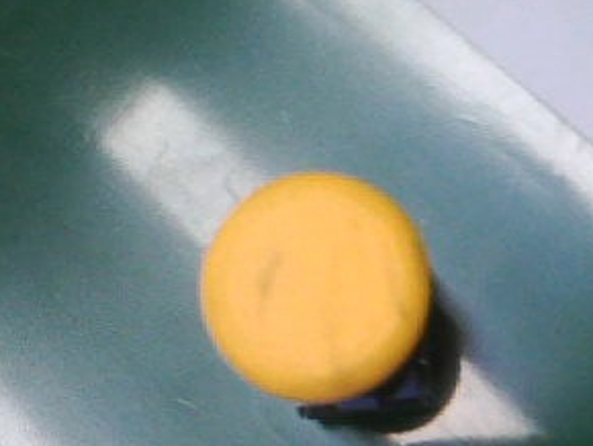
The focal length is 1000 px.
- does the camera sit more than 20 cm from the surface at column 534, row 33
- yes
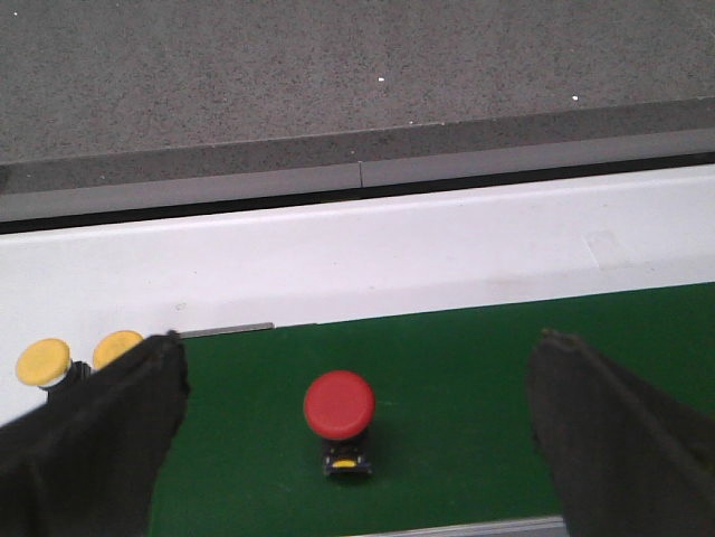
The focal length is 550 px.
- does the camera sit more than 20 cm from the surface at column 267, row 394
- yes
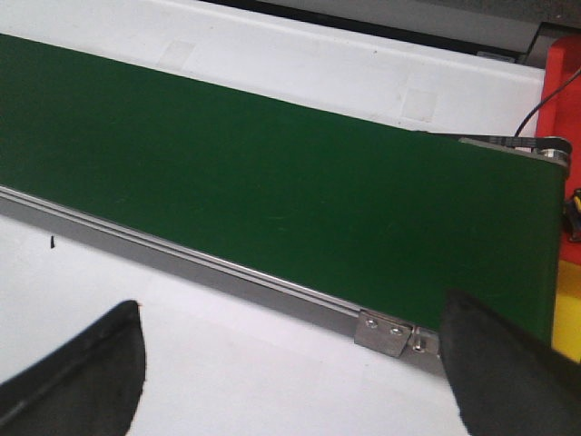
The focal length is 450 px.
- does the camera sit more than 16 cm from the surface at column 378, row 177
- yes
